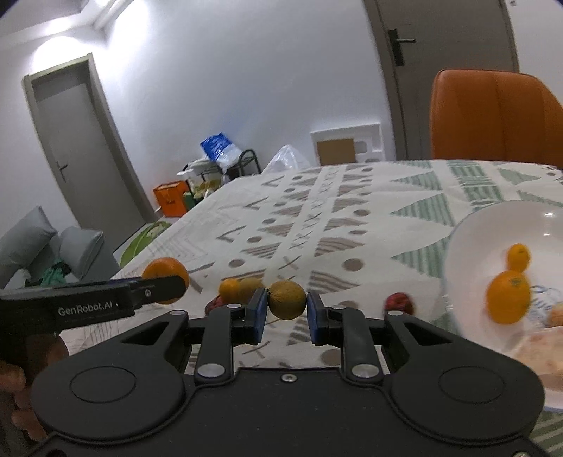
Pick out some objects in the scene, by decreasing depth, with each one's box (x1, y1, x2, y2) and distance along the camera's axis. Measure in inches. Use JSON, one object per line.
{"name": "orange box", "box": [153, 181, 189, 217], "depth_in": 92.6}
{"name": "blue plastic package", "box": [201, 133, 242, 173], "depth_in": 72.1}
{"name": "clear plastic bag", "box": [262, 145, 312, 174], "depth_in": 63.6}
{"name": "brown cardboard piece", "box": [317, 139, 356, 165], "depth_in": 63.0}
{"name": "orange fruit", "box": [219, 278, 240, 304], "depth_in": 9.3}
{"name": "orange fruit", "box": [141, 257, 190, 305], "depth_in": 7.7}
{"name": "dark red fruit", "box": [385, 292, 414, 315], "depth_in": 6.8}

